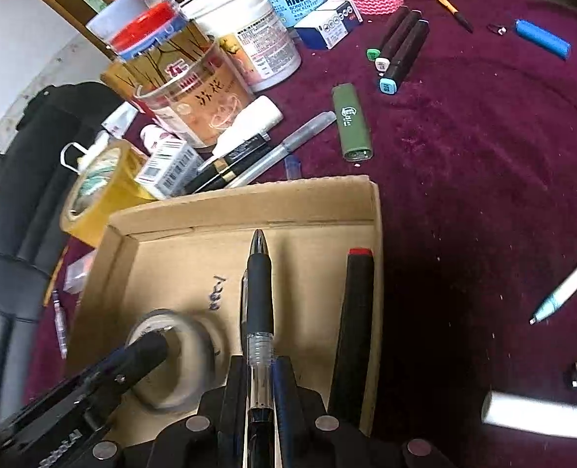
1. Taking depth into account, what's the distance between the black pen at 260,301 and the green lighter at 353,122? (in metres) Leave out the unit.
0.142
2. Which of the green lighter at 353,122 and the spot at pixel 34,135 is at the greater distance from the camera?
spot at pixel 34,135
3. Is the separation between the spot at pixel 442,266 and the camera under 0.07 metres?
No.
